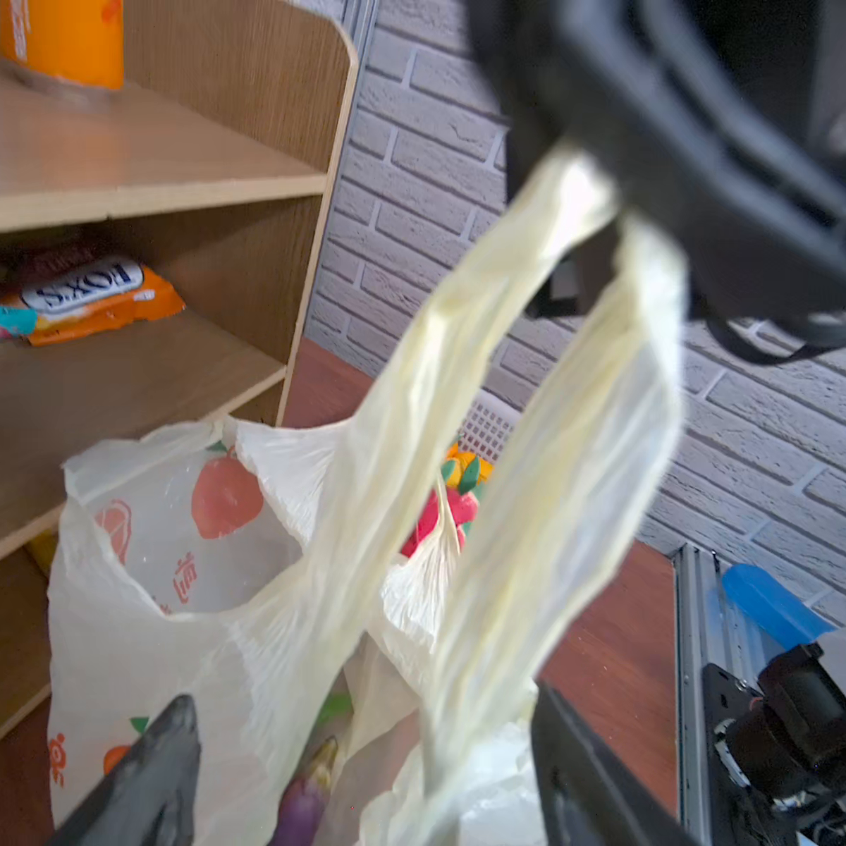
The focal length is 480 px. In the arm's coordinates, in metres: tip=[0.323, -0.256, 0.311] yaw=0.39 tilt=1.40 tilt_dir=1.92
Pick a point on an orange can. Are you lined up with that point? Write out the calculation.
Orange can: at (62, 39)
Going straight down, the gripper lands: below the image
Error right in the image ≈ -0.183 m
Error up in the image ≈ 0.288 m
Image right, in the arm's axes = (cos(yaw), sin(yaw)) = (cos(0.39), sin(0.39)) = (0.925, 0.380)
Image up, in the arm's axes = (-sin(yaw), cos(yaw)) = (-0.380, 0.925)
Move = error right × image right + error up × image up = -0.183 × (0.925, 0.380) + 0.288 × (-0.380, 0.925) = (-0.279, 0.197) m
New position = tip + move = (0.323, -0.256) + (-0.279, 0.197) = (0.044, -0.059) m
Distance to move = √((-0.279)² + 0.197²) = 0.342 m
Lined up (within 0.02 m)? 0.342 ≥ 0.02, so no
